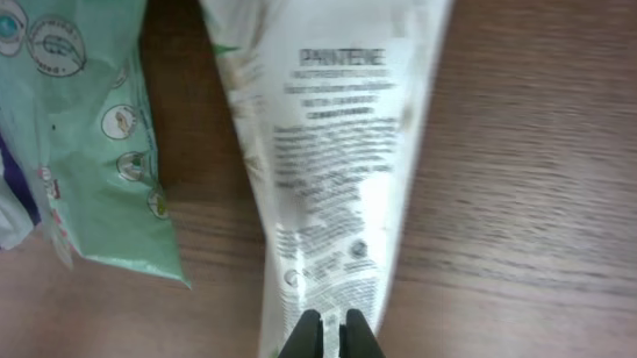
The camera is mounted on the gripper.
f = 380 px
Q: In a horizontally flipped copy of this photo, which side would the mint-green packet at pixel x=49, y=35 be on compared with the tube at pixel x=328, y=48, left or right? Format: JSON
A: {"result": "right"}
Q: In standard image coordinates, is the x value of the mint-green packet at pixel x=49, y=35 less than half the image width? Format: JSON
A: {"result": "yes"}
